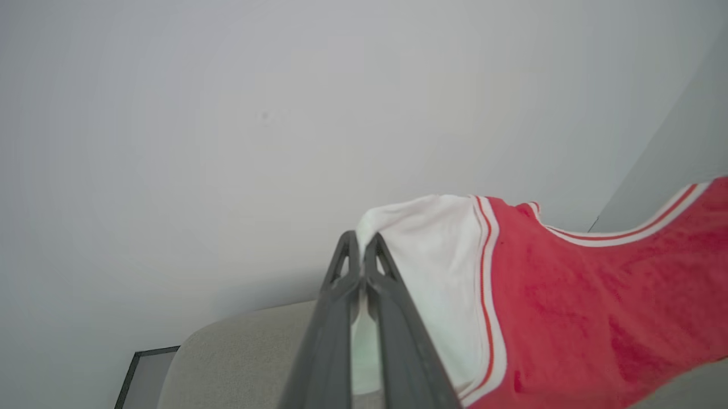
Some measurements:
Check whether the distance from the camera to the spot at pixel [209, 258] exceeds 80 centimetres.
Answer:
no
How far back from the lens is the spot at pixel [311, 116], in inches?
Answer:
15.9
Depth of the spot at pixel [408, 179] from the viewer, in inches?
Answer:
19.6
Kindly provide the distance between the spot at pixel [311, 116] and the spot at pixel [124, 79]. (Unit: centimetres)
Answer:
23.8
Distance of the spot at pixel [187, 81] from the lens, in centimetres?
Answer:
35.3
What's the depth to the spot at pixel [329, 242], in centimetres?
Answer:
56.9
